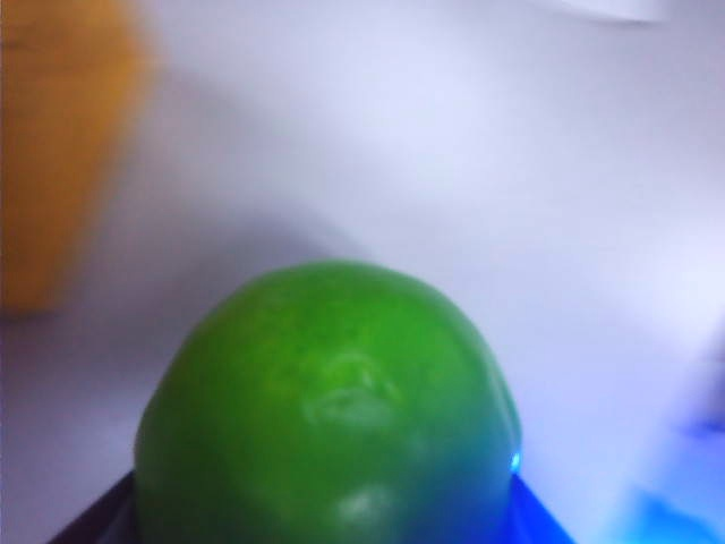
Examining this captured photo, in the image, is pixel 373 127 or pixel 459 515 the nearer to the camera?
pixel 459 515

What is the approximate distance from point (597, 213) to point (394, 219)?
0.079 meters

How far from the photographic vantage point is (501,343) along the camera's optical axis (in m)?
0.177

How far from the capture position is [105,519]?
8.0 centimetres

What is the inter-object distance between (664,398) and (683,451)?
1.8 centimetres

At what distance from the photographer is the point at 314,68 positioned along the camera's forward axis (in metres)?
0.195

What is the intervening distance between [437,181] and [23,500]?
6.37 inches

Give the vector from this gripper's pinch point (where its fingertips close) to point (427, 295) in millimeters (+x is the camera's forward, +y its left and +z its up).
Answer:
(74, -28, 31)

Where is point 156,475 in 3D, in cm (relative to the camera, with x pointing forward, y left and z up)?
(8.3, 3.4, -3.2)

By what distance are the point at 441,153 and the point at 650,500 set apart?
0.139 m

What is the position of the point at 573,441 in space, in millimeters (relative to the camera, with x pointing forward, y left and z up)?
(172, -67, -56)

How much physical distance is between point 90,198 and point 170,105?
0.140 feet

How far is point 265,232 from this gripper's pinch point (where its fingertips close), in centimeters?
9.8

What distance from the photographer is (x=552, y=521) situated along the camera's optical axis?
80mm

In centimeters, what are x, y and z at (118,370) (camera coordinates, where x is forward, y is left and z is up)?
(15.5, 7.6, -2.9)

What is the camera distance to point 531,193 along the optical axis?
0.640 ft

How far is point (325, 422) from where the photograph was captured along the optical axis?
7.7cm

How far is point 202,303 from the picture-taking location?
164 millimetres

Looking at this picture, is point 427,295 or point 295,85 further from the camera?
point 295,85

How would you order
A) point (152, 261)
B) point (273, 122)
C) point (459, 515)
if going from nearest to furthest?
point (459, 515), point (152, 261), point (273, 122)

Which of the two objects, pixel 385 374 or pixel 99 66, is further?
pixel 99 66

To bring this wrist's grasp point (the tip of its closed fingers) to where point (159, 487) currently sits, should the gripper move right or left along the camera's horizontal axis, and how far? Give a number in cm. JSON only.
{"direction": "left", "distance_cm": 2.4}

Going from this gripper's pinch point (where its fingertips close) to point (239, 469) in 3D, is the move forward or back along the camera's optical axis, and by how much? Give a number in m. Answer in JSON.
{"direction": "back", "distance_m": 0.020}

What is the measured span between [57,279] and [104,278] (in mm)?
14

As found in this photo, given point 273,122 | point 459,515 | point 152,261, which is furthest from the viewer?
point 273,122

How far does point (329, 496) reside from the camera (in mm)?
73

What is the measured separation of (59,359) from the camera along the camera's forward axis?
153 millimetres
